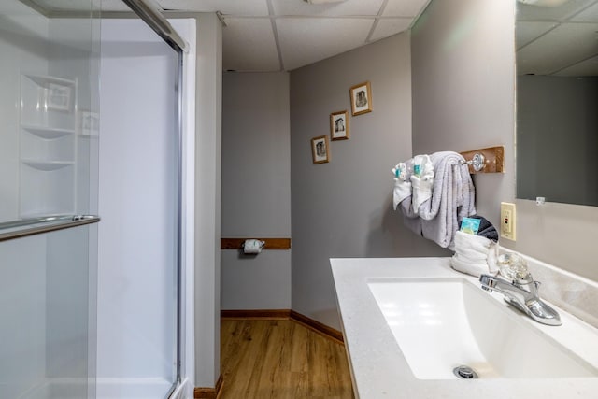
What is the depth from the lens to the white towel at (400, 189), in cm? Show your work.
Edge pixels: (396, 165), (396, 209)
Real size parallel to the image plane ≈ 19.9 cm
Apparent size = 209 - 165 = 44 px
Focal length ≈ 270 px
Distance = focal length · real size / apparent size = 270 · 19.9 / 44 = 122.1 cm
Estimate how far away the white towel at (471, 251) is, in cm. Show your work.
Edge pixels: (449, 259), (497, 259)
Real size parallel to the image plane ≈ 15.7 cm
Apparent size = 497 - 449 = 48 px
Distance = focal length · real size / apparent size = 270 · 15.7 / 48 = 88.3 cm
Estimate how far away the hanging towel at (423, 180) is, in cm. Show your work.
Edge pixels: (417, 155), (417, 213)
Real size parallel to the image plane ≈ 24.5 cm
Apparent size = 213 - 155 = 58 px
Distance = focal length · real size / apparent size = 270 · 24.5 / 58 = 114.1 cm
